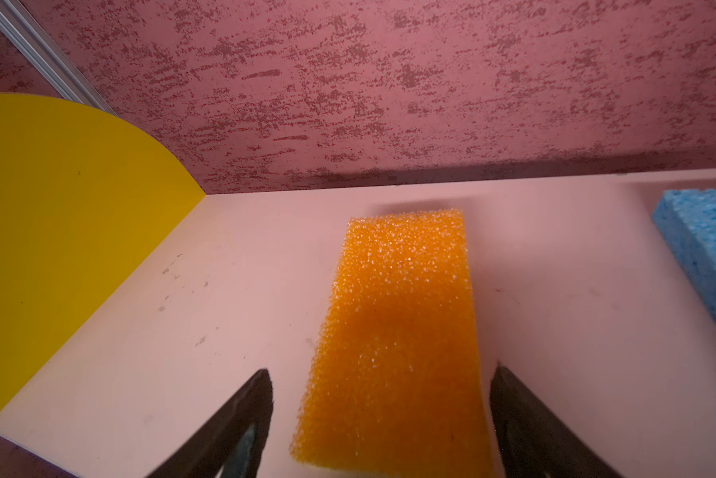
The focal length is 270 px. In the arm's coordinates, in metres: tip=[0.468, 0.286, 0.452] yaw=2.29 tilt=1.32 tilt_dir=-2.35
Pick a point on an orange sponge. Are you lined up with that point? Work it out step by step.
Orange sponge: at (396, 331)
Going straight down, the gripper lands at: (384, 397)
Offset right in the image ≈ 0.006 m
Offset up in the image ≈ 0.023 m
Image right, in the arm's axes = (cos(yaw), sin(yaw)) = (cos(2.29), sin(2.29)) = (-0.659, 0.752)
Image up, in the arm's axes = (-sin(yaw), cos(yaw)) = (-0.752, -0.659)
Move = offset right * image right + offset up * image up = 0.006 * (-0.659, 0.752) + 0.023 * (-0.752, -0.659) = (-0.021, -0.011) m
New position = tip + move = (0.468, 0.286) + (-0.021, -0.011) = (0.447, 0.275) m
Distance to move = sqrt((-0.021)^2 + (-0.011)^2) = 0.024 m
Lined up (within 0.02 m)? 0.024 >= 0.02, so no
